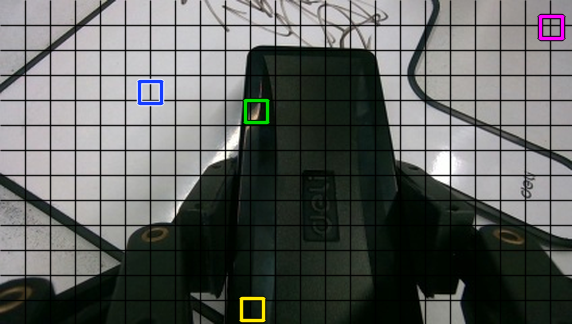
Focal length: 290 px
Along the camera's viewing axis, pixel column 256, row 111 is 8.7 centimetres out.
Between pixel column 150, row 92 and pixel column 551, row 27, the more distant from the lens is pixel column 551, row 27.
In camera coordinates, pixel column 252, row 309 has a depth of 6.4 centimetres.
